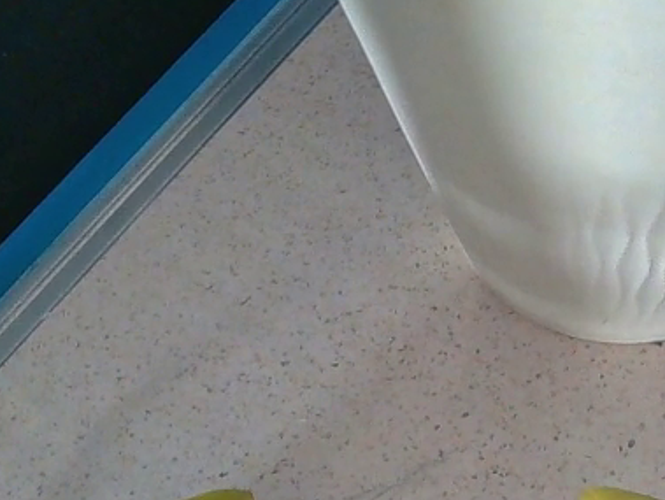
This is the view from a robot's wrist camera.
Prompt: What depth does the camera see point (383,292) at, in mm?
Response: Looks like 460 millimeters.

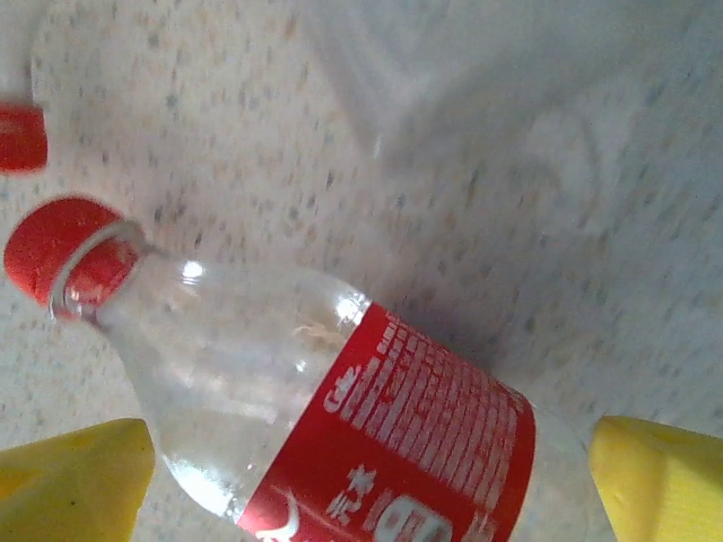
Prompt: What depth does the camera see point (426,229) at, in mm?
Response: Looks like 128 millimeters.

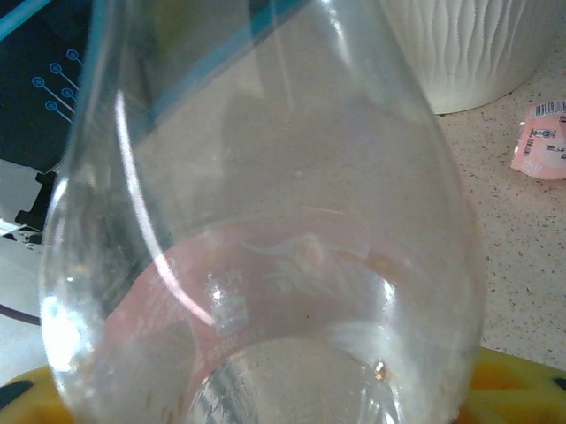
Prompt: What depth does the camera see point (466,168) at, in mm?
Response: Looks like 360 millimeters.

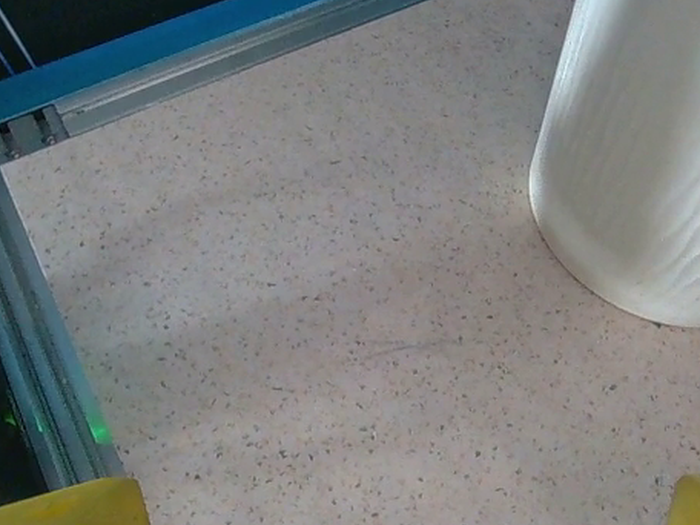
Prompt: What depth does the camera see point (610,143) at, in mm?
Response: Looks like 326 millimeters.

